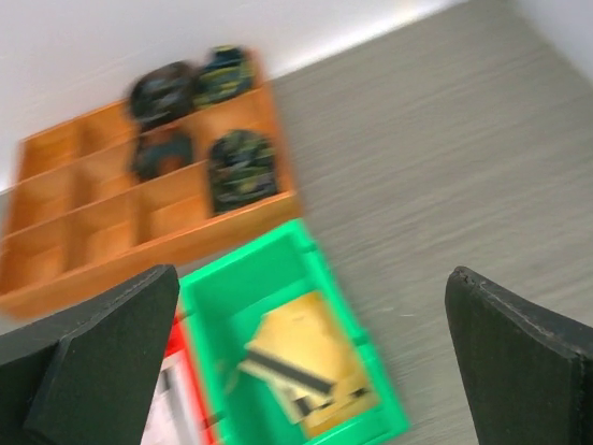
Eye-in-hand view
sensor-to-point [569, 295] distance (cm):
37
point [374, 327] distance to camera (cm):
40
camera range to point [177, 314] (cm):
38
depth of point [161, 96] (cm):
57
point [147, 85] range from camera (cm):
59
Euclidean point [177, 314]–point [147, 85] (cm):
34
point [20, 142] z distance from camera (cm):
64
